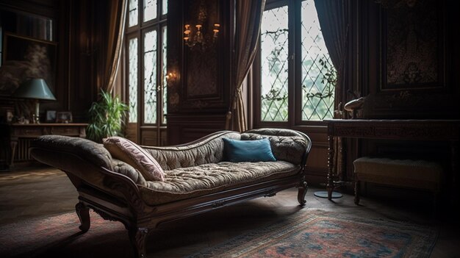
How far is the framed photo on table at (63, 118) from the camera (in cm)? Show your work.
Edges: (56, 117), (72, 117)
Actual size ≈ 27.4 cm
Size in the image = 72 - 56 = 16 px
Focal length ≈ 330 px
Distance = focal length · actual size / size in the image = 330 · 27.4 / 16 = 565.1 cm
